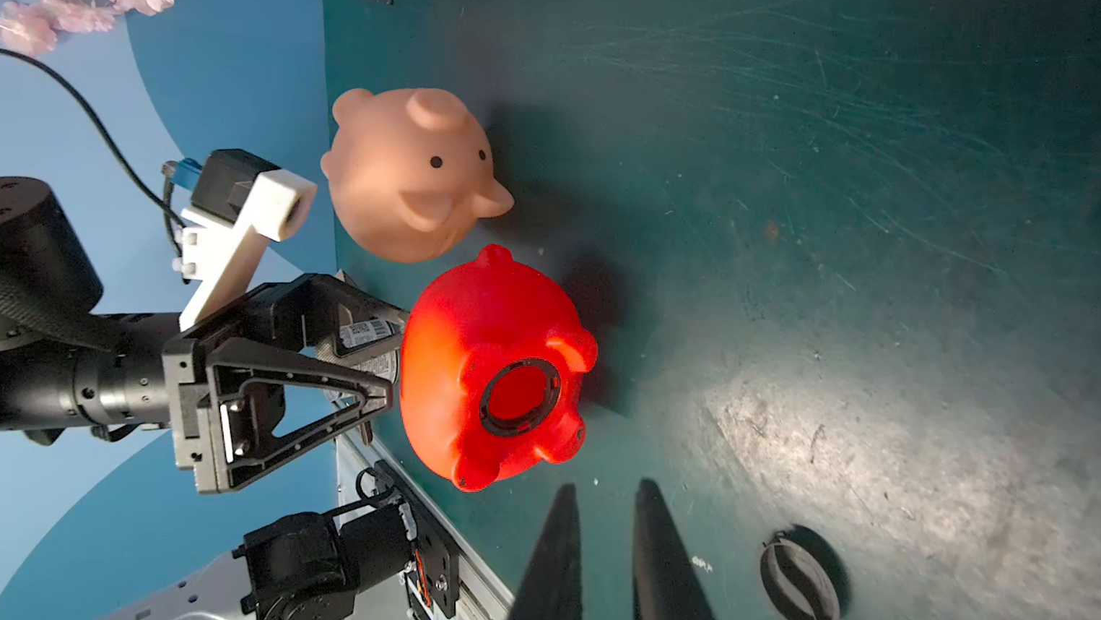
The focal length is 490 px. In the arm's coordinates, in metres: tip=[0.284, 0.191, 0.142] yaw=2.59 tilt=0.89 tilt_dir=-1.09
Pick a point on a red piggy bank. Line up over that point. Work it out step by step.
Red piggy bank: pixel (496, 342)
Going straight down, the gripper lands at: (853, 377)
Gap right in the image ≈ -0.137 m
Gap up in the image ≈ 0.001 m
Image right, in the arm's axes = (cos(yaw), sin(yaw)) = (cos(2.59), sin(2.59)) = (-0.852, 0.524)
Image up, in the arm's axes = (-sin(yaw), cos(yaw)) = (-0.524, -0.852)
Move = gap right * image right + gap up * image up = -0.137 * (-0.852, 0.524) + 0.001 * (-0.524, -0.852) = (0.116, -0.073) m
Target = tip + move = (0.284, 0.191) + (0.116, -0.073) = (0.400, 0.118) m
Length of the move = sqrt(0.116^2 + (-0.073)^2) = 0.137 m
Lined up before moving (within 0.02 m)? 0.137 >= 0.02, so no
